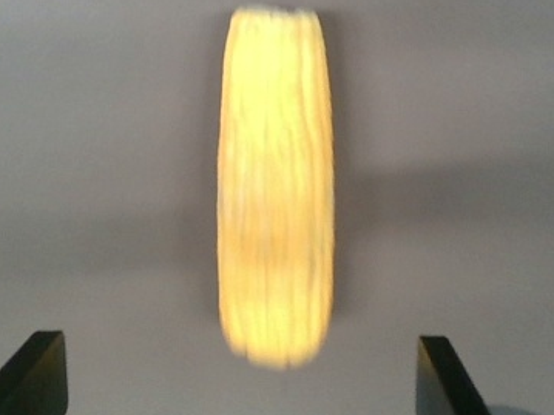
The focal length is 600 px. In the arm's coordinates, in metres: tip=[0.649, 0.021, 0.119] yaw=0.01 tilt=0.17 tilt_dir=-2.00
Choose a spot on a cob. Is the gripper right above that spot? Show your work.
Cob: at (278, 184)
Where the gripper would land: (271, 226)
Error right in the picture ≈ 0.002 m
Error up in the picture ≈ 0.018 m
Picture right, in the arm's axes = (cos(yaw), sin(yaw)) = (cos(0.01), sin(0.01)) = (1.000, 0.010)
Picture up, in the arm's axes = (-sin(yaw), cos(yaw)) = (-0.010, 1.000)
Move = error right × picture right + error up × picture up = 0.002 × (1.000, 0.010) + 0.018 × (-0.010, 1.000) = (0.002, 0.018) m
Goal = tip + move = (0.649, 0.021) + (0.002, 0.018) = (0.651, 0.039) m
Length of the move = √(0.002² + 0.018²) = 0.018 m
Lined up (within 0.02 m)? 0.018 < 0.02, so yes
